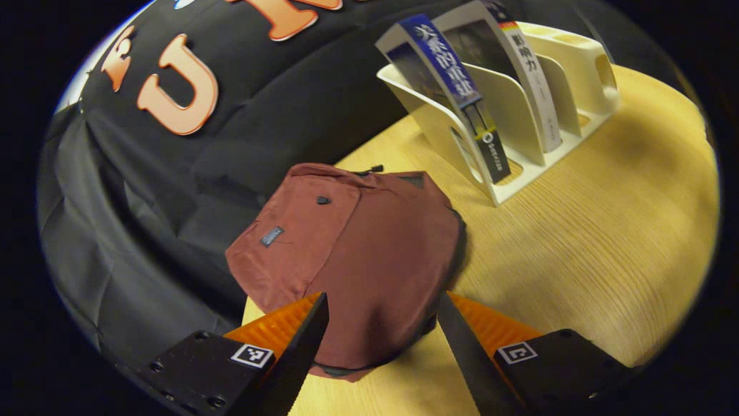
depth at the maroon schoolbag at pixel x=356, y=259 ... 26.4 cm
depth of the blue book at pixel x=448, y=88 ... 18.6 cm
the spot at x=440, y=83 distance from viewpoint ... 19.0 cm
